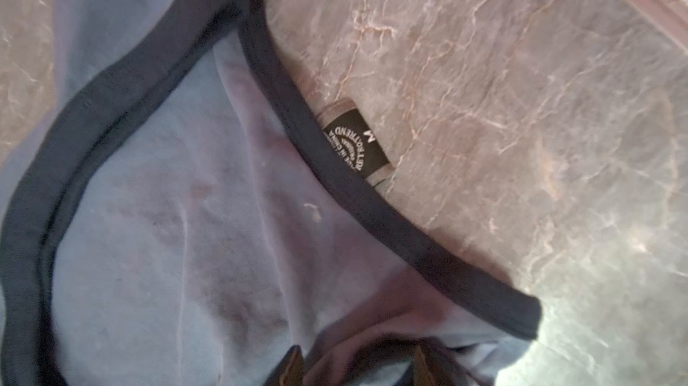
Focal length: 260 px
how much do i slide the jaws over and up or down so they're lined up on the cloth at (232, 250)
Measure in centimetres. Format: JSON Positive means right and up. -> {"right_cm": -5.9, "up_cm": 1.4}
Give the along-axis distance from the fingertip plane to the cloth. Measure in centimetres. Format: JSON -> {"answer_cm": 4.7}
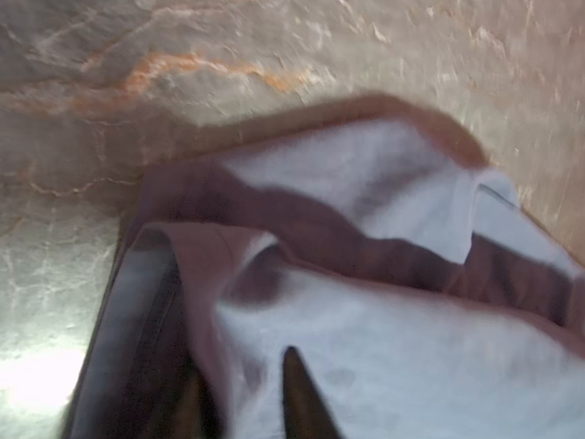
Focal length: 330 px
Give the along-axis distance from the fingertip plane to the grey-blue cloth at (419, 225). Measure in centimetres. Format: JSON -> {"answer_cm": 8.3}
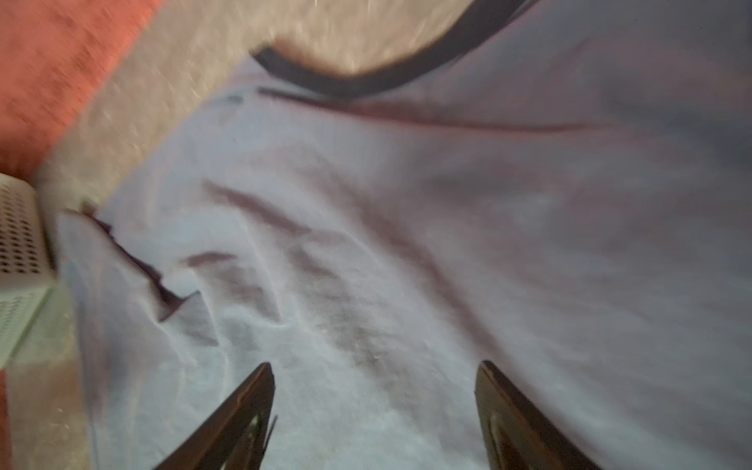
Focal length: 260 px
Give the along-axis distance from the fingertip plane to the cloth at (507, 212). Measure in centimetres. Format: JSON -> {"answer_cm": 7.0}
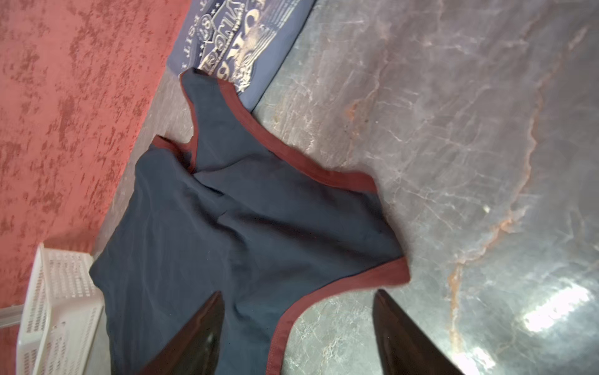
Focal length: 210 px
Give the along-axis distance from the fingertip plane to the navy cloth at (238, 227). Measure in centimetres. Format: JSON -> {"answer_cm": 15.6}
